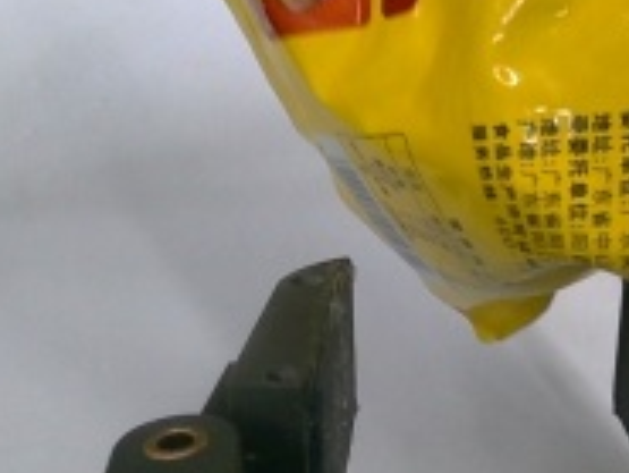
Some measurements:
### distance from point column 56, row 447 to point column 542, row 69, in meters?
They're about 0.16 m apart.

### Depth to point column 528, row 93, please. I need it in meters.
0.08 m.

### Work out how far point column 542, row 69 is from the camera's viewpoint. I need it in meters.
The depth is 0.08 m.

### What's the distance to point column 56, row 447 from the camera position, in meters?
The depth is 0.19 m.

### Roughly how far is point column 5, row 69 from point column 453, row 246 in the actual scene, in meters?
~0.24 m

### Compute the depth of point column 426, row 131 in camera coordinates. I need it in meters.
About 0.10 m.

